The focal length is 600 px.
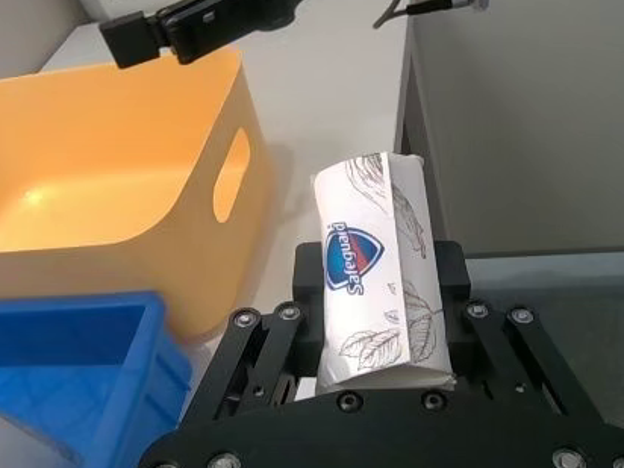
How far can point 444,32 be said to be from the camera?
860 millimetres

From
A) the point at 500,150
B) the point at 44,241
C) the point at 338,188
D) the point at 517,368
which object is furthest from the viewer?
the point at 500,150

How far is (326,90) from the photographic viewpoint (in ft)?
2.053

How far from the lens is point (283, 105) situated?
62.7 centimetres

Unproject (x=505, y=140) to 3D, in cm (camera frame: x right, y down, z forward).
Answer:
(33.6, -16.3, 100.5)

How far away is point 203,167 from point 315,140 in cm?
20.9

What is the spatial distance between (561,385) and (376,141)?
0.426 m

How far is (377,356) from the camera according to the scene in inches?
5.51

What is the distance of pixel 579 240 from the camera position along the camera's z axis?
1.178 m

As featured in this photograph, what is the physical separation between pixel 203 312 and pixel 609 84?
764 millimetres

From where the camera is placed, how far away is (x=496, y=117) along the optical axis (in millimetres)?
970

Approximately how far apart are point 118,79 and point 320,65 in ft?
0.792

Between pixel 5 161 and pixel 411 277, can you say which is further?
pixel 5 161

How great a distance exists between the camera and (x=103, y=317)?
0.383 metres

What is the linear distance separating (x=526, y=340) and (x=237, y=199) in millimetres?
317

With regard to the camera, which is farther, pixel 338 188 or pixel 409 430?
pixel 338 188

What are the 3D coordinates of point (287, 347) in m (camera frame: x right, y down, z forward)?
(-0.006, 0.026, 0.142)

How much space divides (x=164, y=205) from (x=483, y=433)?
471 mm

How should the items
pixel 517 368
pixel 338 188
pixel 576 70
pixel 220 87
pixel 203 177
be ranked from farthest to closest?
1. pixel 576 70
2. pixel 220 87
3. pixel 203 177
4. pixel 338 188
5. pixel 517 368

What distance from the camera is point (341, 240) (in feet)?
0.508

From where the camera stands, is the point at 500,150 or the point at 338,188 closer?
the point at 338,188

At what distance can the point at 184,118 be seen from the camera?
52.7 centimetres

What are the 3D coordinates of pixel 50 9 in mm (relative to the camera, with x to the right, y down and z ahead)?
(-386, -332, 887)
